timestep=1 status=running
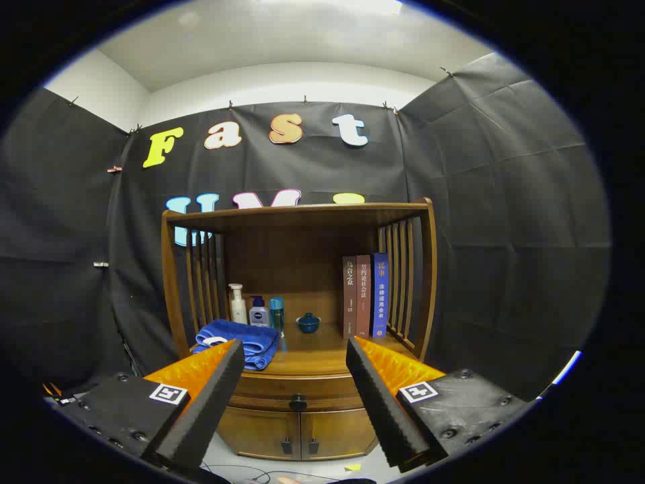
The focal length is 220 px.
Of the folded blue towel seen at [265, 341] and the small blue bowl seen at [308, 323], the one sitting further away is the small blue bowl.
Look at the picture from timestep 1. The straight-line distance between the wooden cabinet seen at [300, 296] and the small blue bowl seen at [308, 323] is 15 centimeters.
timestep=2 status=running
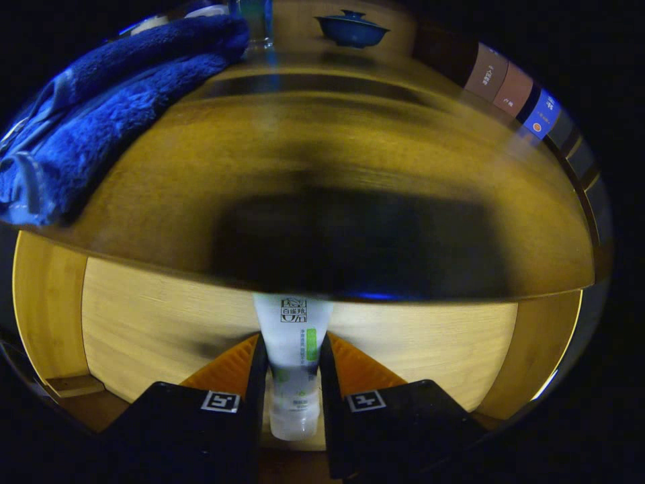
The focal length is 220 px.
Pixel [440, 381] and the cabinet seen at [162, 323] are 26 centimeters apart.
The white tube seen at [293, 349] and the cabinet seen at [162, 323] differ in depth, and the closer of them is the white tube.
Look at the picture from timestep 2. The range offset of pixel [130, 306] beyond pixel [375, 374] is 5 centimeters.
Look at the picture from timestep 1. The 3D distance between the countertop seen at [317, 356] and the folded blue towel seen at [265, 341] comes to 14 centimeters.
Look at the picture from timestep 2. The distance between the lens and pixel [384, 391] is 6 centimeters.
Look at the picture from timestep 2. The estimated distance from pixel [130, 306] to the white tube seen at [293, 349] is 16 centimeters.
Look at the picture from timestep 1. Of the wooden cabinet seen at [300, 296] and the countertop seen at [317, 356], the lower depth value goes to the countertop.
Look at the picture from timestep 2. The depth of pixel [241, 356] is 10 centimeters.
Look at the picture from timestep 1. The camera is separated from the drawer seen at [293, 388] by 35 centimeters.
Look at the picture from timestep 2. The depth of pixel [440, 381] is 14 centimeters.
